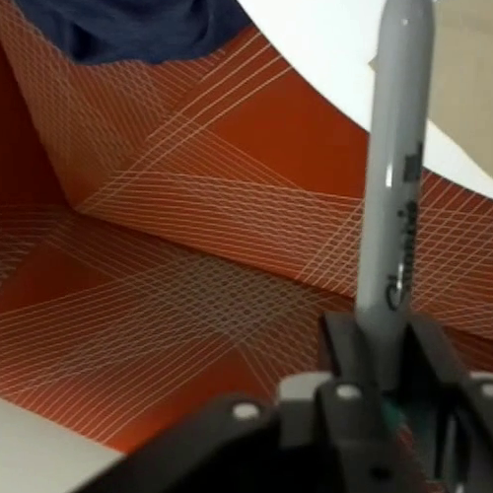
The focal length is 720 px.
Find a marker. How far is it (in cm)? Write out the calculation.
Location: (396, 151)
Opposite edges: (365, 182), (421, 187)
Apparent span = √((421 − 365)² + (187 − 182)²) = 56 px
Actual span ≈ 1.1 cm
Distance = focal length × actual span / apparent span = 720 × 1.1 / 56 = 14.1 cm
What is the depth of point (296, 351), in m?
1.080
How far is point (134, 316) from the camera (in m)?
1.168
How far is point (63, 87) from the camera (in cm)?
107.4
